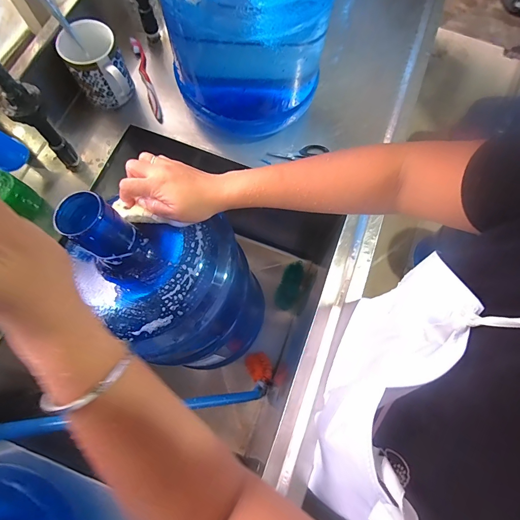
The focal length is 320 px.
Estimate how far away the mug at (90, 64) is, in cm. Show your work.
Edge pixels: (71, 22), (125, 103)
True size across the view ≈ 16.7 cm
Size in the image = √((125 − 71)² + (103 − 22)²) = 97 px
Distance = focal length × true size ÷ size in the image = 320 × 16.7 ÷ 97 = 55.1 cm
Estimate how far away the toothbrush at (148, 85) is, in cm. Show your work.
Edge pixels: (134, 38), (160, 123)
True size across the view ≈ 16.8 cm
Size in the image = √((160 − 134)² + (123 − 38)²) = 89 px
Distance = focal length × true size ÷ size in the image = 320 × 16.8 ÷ 89 = 60.4 cm
